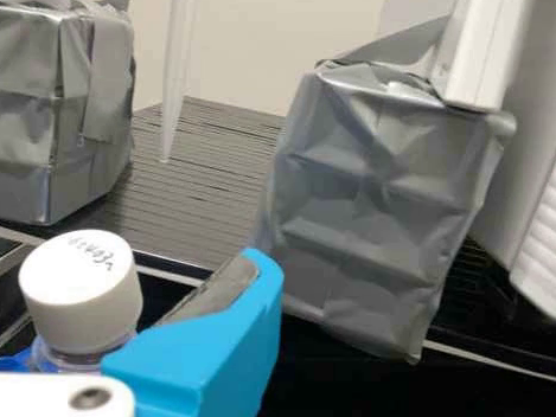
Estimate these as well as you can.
1. Tell me whether the surface at (x=478, y=236) is closer to the camera than the surface at (x=38, y=313). Return a boolean.
False
2. what is distance of the surface at (x=402, y=350) to the camera
[cm]
24.4
3. Can you see a white cap? Return a boolean.
True
